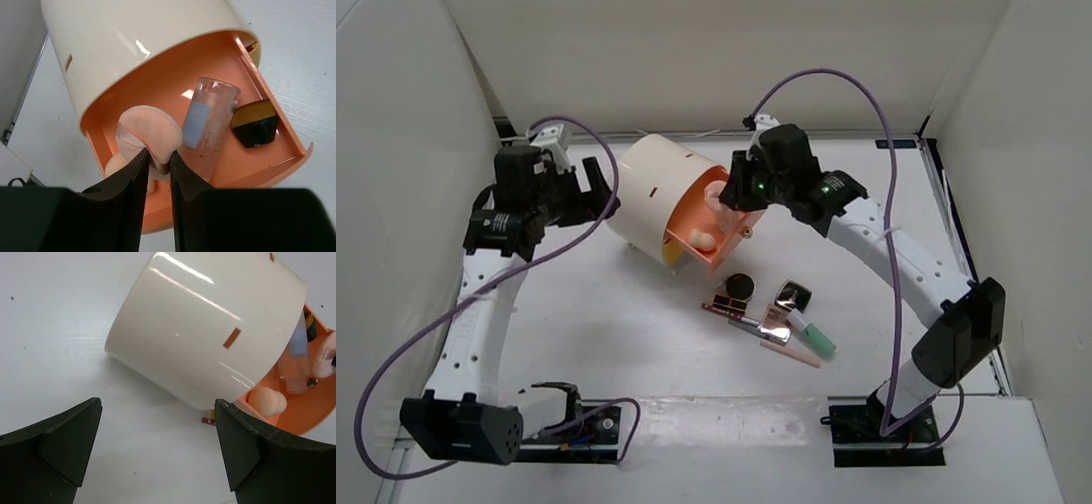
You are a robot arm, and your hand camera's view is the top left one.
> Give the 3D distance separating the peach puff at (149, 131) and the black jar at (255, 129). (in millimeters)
97 mm
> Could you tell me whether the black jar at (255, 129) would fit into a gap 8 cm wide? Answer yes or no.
yes
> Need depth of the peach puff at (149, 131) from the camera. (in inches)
5.6 in
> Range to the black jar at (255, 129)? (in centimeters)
18.0 cm
